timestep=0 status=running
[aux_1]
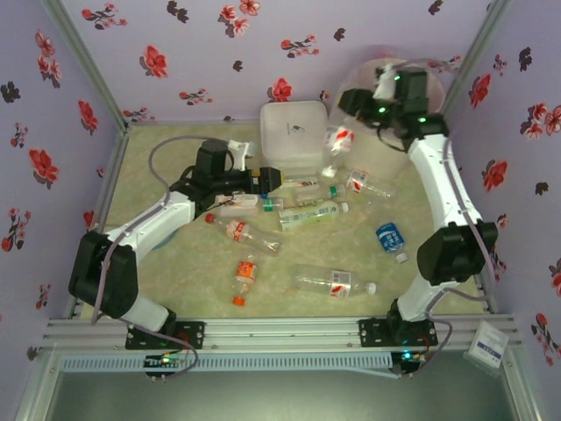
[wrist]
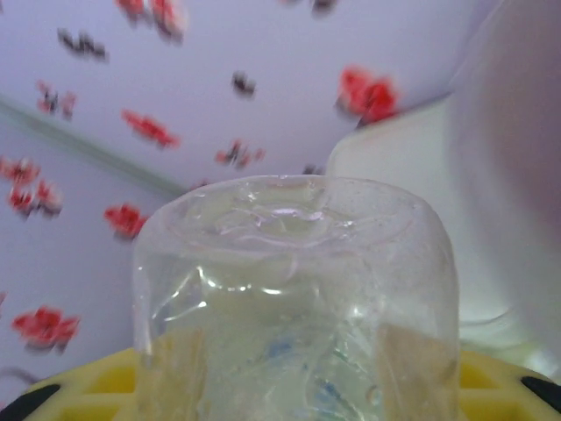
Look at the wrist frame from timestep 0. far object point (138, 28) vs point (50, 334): point (50, 334)
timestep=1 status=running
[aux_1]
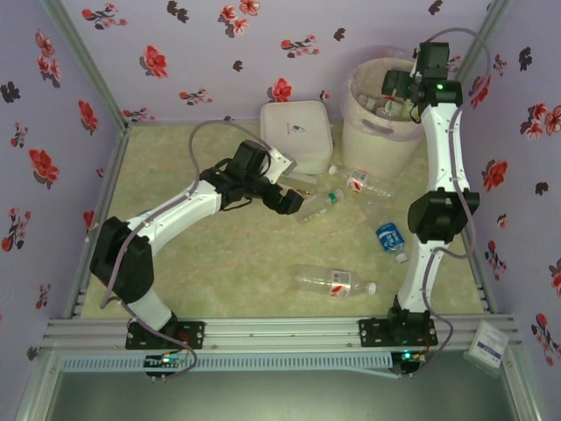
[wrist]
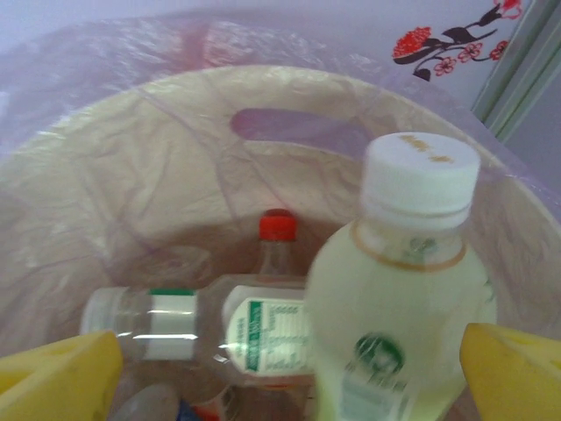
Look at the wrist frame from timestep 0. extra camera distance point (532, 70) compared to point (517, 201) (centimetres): 5
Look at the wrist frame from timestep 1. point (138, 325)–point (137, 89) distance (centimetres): 13
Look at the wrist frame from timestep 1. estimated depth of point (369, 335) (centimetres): 11
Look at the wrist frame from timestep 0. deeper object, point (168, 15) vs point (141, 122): point (141, 122)
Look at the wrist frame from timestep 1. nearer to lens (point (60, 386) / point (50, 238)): point (60, 386)
